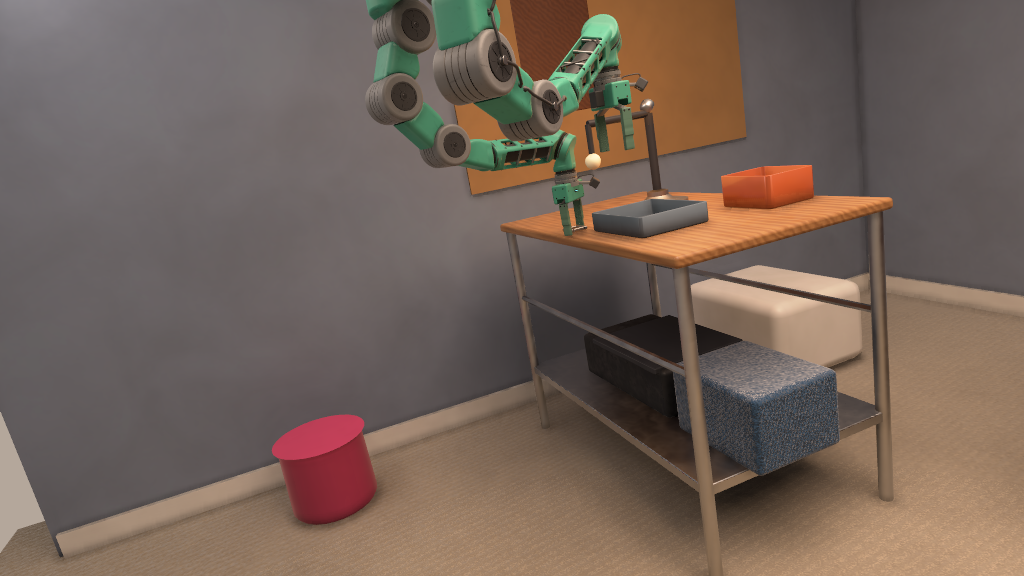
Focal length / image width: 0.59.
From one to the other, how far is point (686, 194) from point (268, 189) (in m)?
1.507

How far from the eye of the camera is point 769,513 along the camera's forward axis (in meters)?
1.729

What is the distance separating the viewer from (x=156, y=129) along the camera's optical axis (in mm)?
2075

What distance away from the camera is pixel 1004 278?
2.728m

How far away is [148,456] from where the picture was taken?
7.307ft

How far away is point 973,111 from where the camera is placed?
267.6 cm

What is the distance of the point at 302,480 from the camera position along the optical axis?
6.688 ft

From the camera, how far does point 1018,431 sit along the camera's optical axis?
189.0 cm

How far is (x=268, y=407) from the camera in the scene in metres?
2.351

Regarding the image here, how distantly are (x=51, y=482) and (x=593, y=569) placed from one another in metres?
1.884

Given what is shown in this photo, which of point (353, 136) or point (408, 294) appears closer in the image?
point (353, 136)

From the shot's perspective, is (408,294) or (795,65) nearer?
(408,294)

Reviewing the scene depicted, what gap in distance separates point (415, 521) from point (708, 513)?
0.978 meters

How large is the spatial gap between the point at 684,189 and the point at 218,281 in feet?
6.649

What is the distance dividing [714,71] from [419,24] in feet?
6.128

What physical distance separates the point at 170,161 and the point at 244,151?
0.239m

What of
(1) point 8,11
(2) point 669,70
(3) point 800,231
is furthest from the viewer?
(2) point 669,70

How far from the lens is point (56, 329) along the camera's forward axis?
2.064 meters

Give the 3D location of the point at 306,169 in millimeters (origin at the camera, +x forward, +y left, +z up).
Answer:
(2265, 759, 438)

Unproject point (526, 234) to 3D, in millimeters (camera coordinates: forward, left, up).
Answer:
(2062, -49, 180)

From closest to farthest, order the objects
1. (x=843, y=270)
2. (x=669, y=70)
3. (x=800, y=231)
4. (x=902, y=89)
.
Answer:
(x=800, y=231), (x=669, y=70), (x=902, y=89), (x=843, y=270)

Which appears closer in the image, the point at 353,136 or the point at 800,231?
the point at 800,231

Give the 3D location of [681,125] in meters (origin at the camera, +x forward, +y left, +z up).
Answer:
(2.793, -0.772, 0.740)
